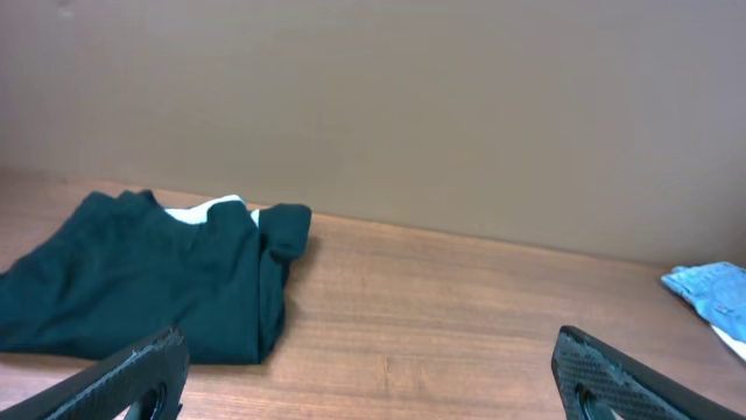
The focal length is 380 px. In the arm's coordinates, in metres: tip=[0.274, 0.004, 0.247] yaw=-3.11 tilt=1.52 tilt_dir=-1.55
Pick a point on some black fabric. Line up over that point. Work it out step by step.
Black fabric: pixel (135, 272)
Spot straight below the gripper: below the image
Error right in the image ~ -0.210 m
Error up in the image ~ 0.249 m
Image right, in the arm's axes = (cos(yaw), sin(yaw)) = (cos(-3.11), sin(-3.11)) = (-1.000, -0.032)
Image up, in the arm's axes = (-sin(yaw), cos(yaw)) = (0.032, -1.000)
Move = error right * image right + error up * image up = -0.210 * (-1.000, -0.032) + 0.249 * (0.032, -1.000) = (0.218, -0.242) m
Target = tip + move = (0.274, 0.004) + (0.218, -0.242) = (0.492, -0.238) m
Length of the move = sqrt(0.218**2 + (-0.242)**2) = 0.326 m
Already lined up (within 0.02 m)? 0.326 >= 0.02, so no
